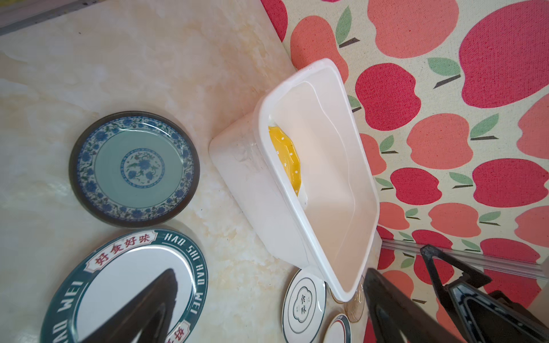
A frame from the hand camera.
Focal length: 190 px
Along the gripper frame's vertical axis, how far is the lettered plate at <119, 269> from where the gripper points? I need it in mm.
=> Down: 136mm.
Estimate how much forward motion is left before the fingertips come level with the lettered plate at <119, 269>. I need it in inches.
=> 4.3in.
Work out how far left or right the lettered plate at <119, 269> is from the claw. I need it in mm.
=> Left: 196mm.
